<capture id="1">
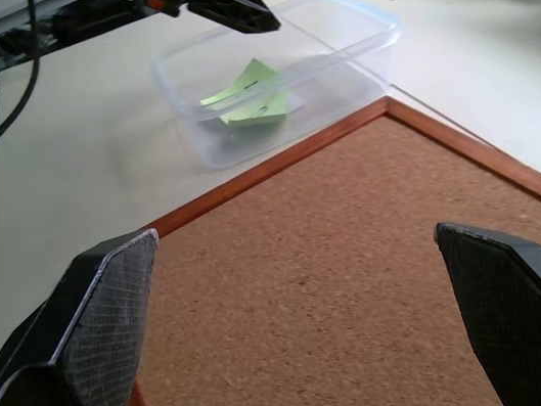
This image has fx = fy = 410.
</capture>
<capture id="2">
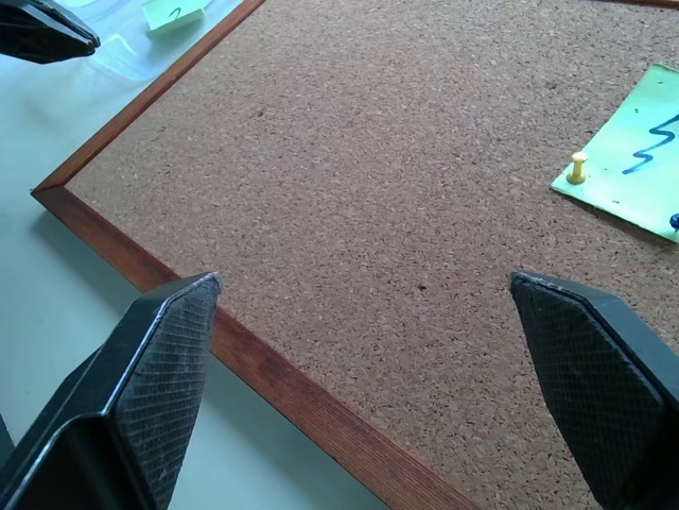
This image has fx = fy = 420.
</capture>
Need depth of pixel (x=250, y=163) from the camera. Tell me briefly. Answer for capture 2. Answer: I'd say 0.241 m.
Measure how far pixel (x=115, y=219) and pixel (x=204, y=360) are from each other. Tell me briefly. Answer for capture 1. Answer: I get 0.135 m.
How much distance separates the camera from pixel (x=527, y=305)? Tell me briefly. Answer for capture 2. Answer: About 0.093 m from the camera.
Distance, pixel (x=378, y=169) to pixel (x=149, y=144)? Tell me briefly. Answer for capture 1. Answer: ~0.196 m
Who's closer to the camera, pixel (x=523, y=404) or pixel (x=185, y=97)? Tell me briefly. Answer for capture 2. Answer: It's pixel (x=523, y=404).
